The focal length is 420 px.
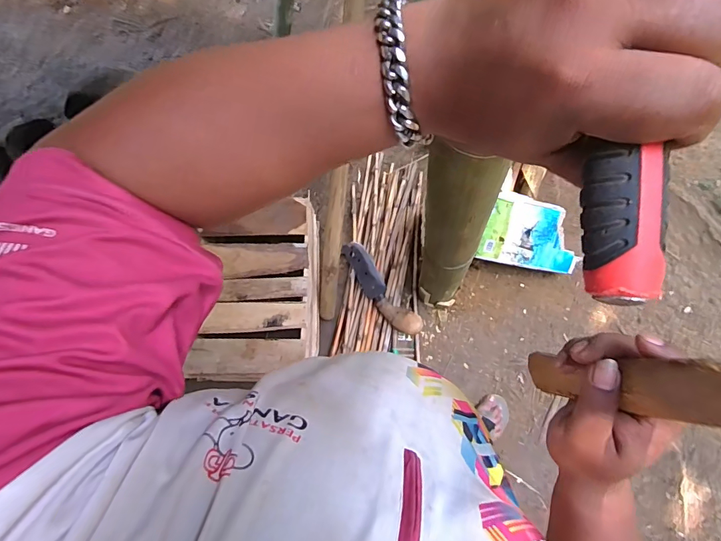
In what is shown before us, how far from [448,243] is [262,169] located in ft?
1.998

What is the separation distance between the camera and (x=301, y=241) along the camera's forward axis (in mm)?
1305

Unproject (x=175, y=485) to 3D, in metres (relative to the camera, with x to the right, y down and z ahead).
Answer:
(-0.075, 0.088, 0.176)

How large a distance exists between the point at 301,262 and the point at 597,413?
3.453 ft

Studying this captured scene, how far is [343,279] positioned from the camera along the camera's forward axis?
144.8cm

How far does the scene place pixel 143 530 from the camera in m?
0.158

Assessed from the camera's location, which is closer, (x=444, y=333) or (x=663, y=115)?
(x=663, y=115)

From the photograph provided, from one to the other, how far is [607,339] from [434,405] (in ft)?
0.520

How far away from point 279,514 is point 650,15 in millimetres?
238

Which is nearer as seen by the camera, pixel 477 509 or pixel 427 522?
pixel 427 522

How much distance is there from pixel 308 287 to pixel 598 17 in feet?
3.809

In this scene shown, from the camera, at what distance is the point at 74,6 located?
1932 mm

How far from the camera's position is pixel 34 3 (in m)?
1.947

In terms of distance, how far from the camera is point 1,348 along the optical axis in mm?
173

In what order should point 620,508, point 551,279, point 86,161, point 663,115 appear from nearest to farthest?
point 663,115 → point 86,161 → point 620,508 → point 551,279

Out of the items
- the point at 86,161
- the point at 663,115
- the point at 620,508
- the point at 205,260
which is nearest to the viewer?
the point at 663,115

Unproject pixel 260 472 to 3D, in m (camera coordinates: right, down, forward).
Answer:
(-0.047, 0.096, 0.201)

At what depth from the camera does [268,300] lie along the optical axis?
1.266m

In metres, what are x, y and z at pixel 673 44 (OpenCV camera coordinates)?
(0.101, -0.072, 0.127)

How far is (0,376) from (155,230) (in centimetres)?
9.3

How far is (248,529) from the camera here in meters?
0.178

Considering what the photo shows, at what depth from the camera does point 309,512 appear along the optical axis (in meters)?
0.198

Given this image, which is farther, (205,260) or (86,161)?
(205,260)
